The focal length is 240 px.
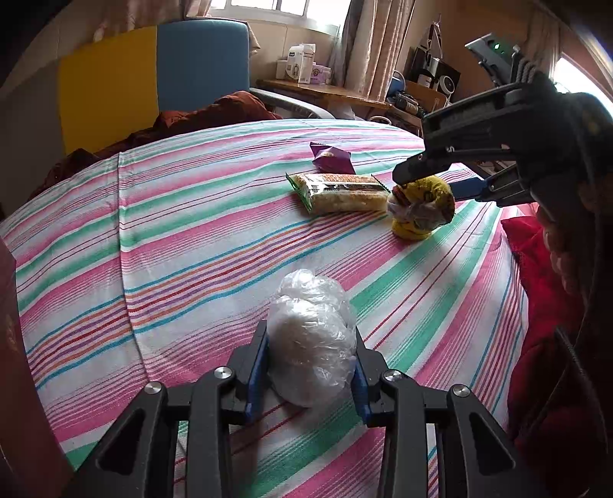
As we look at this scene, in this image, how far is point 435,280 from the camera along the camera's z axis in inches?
6.95

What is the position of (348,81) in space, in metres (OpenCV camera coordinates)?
(0.286, -1.223, 1.164)

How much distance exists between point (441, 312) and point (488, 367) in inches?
2.38

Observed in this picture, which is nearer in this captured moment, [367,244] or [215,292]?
[215,292]

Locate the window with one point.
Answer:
[275,5]

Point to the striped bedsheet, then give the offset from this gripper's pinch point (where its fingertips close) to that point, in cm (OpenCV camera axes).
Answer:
[191,230], offset (-8.9, -6.5, 3.8)

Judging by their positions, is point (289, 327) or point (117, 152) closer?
point (289, 327)

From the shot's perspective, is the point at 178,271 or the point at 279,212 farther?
the point at 279,212

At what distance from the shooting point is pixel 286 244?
0.17m

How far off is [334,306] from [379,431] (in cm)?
7.2

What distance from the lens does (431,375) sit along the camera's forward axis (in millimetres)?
120

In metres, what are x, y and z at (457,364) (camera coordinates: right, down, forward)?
(0.103, 0.065, 0.126)

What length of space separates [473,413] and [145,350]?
0.15 m

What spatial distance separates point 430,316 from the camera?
151 millimetres

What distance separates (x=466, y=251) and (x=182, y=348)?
10.76 inches

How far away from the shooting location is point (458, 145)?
100 millimetres

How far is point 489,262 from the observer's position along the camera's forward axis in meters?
0.21

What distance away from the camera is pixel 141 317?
0.371ft

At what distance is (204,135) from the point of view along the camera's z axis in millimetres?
311
